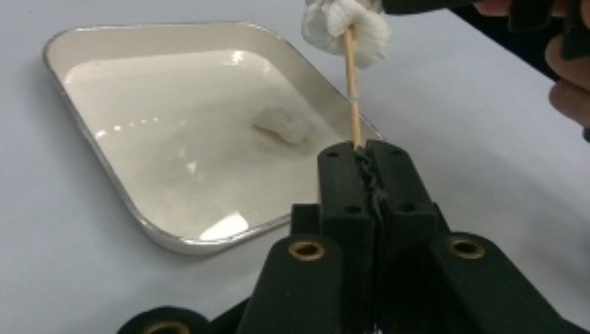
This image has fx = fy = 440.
How far is the spot at (460, 206) located from the spot at (436, 257)? In metres, please. Answer in JSON.

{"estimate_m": 0.217}

Estimate depth: the spot at (460, 206). In metres, please. Answer in JSON.

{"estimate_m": 0.271}

I'm checking: the spot at (448, 143) further than 0.4 metres from the camera? Answer in JSON.

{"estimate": false}

How far back from the lens is the spot at (434, 98)? In metres, please. Answer in JSON.

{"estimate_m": 0.361}

Estimate how far the spot at (536, 277) lies from the spot at (72, 23) in the physical scene. In metres, please. Answer in JSON.

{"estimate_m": 0.313}

What is the depth value of the spot at (200, 19)? In metres, please. Answer in JSON.

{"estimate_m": 0.321}

what is distance of the spot at (536, 277) to the camera
In metres, please. Answer in JSON.

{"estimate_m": 0.249}

Tell me whether the spot at (72, 23) is closer to the camera than the spot at (436, 257). Answer in JSON.

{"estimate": false}

